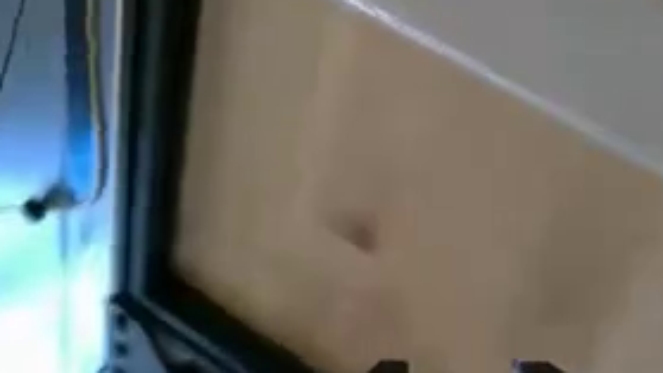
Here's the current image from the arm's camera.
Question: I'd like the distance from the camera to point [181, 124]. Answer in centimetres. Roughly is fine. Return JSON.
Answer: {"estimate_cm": 33}

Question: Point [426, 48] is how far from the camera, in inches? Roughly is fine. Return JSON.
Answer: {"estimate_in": 10}

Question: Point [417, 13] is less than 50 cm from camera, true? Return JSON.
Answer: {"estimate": true}

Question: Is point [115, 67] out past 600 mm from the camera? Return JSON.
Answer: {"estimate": false}

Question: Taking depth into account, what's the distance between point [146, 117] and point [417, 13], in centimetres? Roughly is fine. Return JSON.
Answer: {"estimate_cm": 13}

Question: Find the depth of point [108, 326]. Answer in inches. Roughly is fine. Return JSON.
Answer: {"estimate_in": 15}

